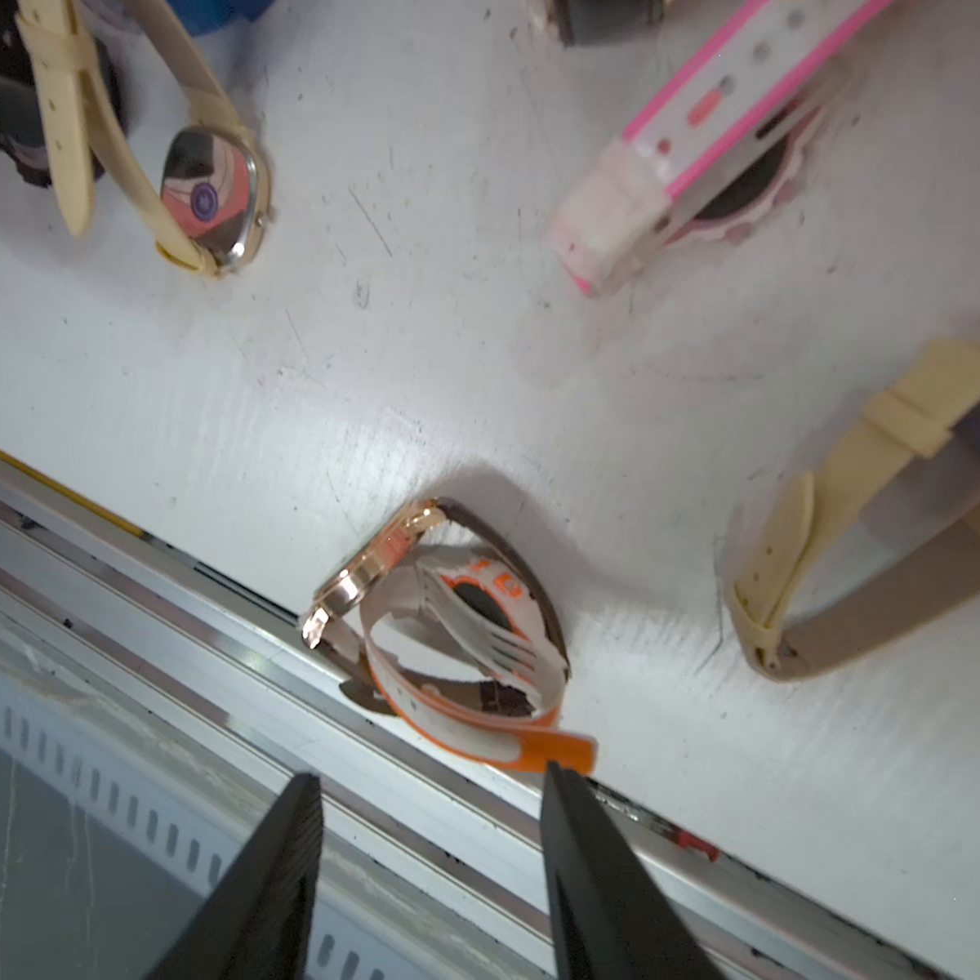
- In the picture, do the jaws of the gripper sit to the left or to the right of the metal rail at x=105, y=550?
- Right.
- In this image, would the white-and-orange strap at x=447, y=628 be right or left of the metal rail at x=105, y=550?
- Right.
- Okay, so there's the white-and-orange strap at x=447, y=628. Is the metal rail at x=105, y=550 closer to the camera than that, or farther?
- Farther.
